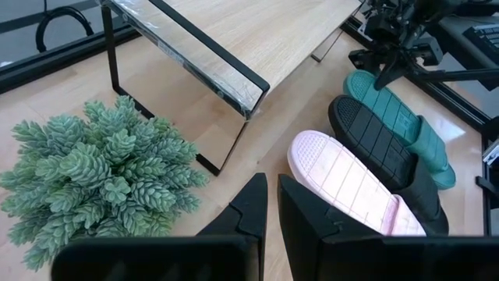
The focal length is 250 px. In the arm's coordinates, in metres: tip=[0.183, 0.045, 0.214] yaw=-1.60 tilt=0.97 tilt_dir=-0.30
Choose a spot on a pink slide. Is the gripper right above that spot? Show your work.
Pink slide: pixel (328, 170)
Spot straight below the gripper: (190, 261)
Error right in the image ≈ 0.167 m
Error up in the image ≈ 0.116 m
Image right, in the arm's axes = (cos(yaw), sin(yaw)) = (cos(-1.60), sin(-1.60)) = (-0.029, -1.000)
Image up, in the arm's axes = (-sin(yaw), cos(yaw)) = (1.000, -0.029)
Move = error right × image right + error up × image up = 0.167 × (-0.029, -1.000) + 0.116 × (1.000, -0.029) = (0.111, -0.170) m
New position = tip + move = (0.183, 0.045) + (0.111, -0.170) = (0.294, -0.125) m
Distance to move = √(0.111² + (-0.170)²) = 0.203 m
Lined up (within 0.02 m)? 0.203 ≥ 0.02, so no
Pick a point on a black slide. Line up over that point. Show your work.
Black slide: pixel (364, 136)
Spot straight below the gripper: (190, 261)
Error right in the image ≈ 0.238 m
Error up in the image ≈ 0.181 m
Image right, in the arm's axes = (cos(yaw), sin(yaw)) = (cos(-1.60), sin(-1.60)) = (-0.029, -1.000)
Image up, in the arm's axes = (-sin(yaw), cos(yaw)) = (1.000, -0.029)
Move = error right × image right + error up × image up = 0.238 × (-0.029, -1.000) + 0.181 × (1.000, -0.029) = (0.174, -0.243) m
New position = tip + move = (0.183, 0.045) + (0.174, -0.243) = (0.357, -0.198) m
Distance to move = √(0.174² + (-0.243)²) = 0.299 m
Lined up before moving (within 0.02 m)? 0.299 ≥ 0.02, so no
